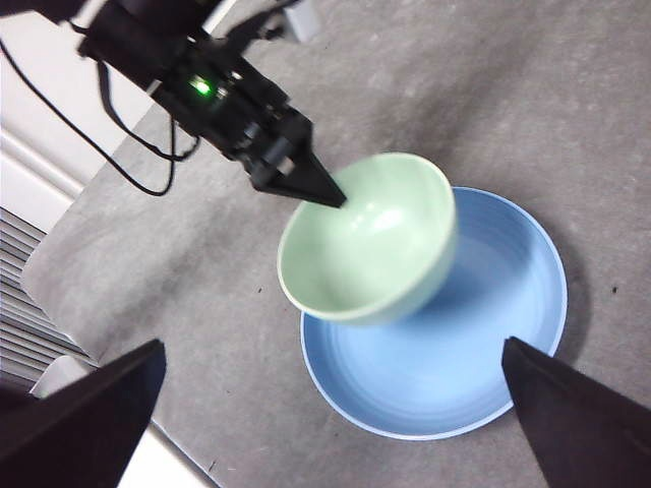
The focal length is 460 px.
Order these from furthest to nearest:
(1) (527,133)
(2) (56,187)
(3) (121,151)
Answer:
1. (2) (56,187)
2. (3) (121,151)
3. (1) (527,133)

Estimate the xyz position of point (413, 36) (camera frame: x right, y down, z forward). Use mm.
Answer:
(96, -248, 552)

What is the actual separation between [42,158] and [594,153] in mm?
1391

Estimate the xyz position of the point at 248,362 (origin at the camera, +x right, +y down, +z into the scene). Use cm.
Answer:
(-7.6, 10.8, 41.3)

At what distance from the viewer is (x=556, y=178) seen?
1.186 ft

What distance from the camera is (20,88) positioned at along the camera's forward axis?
1.173 metres

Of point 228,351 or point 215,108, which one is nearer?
point 215,108

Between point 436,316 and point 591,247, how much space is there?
0.117 metres

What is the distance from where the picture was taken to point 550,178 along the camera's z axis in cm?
36.4

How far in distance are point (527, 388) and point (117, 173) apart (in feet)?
2.482

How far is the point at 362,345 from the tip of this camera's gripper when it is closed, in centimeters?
24.2

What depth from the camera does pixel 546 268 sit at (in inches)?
12.27

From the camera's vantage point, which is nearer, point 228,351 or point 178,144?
point 228,351

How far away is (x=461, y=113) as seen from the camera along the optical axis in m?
0.447

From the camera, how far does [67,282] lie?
0.633m

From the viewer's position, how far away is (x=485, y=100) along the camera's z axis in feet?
1.447

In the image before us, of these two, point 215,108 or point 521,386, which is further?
point 215,108

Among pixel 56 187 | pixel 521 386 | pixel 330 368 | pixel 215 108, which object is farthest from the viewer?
pixel 56 187

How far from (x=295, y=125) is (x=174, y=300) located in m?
0.271

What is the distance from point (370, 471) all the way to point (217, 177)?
1.348 feet

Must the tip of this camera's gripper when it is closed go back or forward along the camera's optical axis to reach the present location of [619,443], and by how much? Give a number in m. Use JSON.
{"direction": "back", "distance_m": 0.045}

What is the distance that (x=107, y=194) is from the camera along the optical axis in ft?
2.346

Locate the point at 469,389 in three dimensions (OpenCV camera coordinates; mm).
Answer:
(90, 98, 305)

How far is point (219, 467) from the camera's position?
372 millimetres

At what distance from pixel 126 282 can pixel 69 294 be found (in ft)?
0.362

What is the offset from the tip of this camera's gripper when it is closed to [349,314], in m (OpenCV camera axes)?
(0.009, 0.018, 0.176)

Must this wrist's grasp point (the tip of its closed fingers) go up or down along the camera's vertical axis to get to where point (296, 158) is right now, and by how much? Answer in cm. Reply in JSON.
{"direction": "up", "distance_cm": 9.4}
